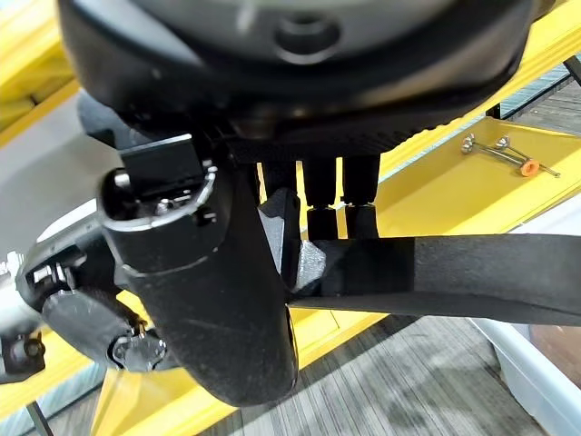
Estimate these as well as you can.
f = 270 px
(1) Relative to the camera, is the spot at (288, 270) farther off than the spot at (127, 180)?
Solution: yes
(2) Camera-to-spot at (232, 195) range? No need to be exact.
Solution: ~6 cm
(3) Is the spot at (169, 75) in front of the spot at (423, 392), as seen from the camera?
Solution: yes
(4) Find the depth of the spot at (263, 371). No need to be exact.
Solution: ~8 cm
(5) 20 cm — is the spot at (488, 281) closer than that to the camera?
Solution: yes
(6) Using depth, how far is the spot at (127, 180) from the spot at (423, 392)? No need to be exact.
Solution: ~87 cm
